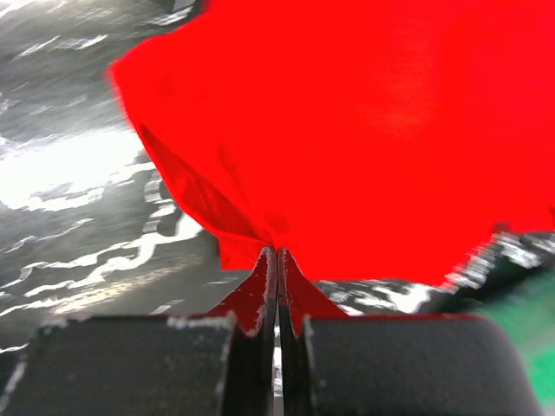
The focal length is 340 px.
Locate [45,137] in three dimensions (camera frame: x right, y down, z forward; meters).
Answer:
(-0.137, -0.043, 0.196)

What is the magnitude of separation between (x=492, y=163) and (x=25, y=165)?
1.158ft

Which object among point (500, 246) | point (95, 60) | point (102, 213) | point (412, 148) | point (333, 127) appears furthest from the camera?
point (500, 246)

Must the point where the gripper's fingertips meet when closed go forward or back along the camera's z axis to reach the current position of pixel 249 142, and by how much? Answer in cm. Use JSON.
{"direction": "forward", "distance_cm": 8.1}

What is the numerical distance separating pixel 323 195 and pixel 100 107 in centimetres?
16.0

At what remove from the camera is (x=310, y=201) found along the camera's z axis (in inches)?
10.11

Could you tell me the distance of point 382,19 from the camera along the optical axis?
0.757ft

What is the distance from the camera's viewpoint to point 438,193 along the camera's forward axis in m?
0.29

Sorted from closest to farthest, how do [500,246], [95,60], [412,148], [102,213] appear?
1. [95,60]
2. [102,213]
3. [412,148]
4. [500,246]

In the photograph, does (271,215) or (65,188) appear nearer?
(65,188)

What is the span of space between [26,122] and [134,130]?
2.26 inches

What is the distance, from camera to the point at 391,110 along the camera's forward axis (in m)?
0.26

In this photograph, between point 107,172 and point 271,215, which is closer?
point 107,172

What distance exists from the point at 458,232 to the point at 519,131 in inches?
4.06

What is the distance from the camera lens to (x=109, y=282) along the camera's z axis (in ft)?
0.75

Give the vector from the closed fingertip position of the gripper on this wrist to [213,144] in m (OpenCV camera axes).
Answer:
(-0.042, -0.064, 0.073)

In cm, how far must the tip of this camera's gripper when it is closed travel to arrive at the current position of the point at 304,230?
11.5

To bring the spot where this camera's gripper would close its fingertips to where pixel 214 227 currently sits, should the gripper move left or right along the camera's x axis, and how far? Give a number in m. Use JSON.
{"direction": "left", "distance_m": 0.044}

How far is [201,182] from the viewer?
226 mm

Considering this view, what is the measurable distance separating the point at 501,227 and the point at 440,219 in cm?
8.2

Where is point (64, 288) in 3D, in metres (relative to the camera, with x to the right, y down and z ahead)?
(-0.142, 0.050, 0.221)

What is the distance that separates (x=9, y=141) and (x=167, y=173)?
0.288 feet

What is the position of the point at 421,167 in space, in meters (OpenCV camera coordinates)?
(0.116, -0.036, 0.280)

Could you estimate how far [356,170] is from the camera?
0.859ft

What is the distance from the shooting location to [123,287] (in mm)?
233

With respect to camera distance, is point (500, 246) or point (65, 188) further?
point (500, 246)

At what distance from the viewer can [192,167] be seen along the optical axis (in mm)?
221
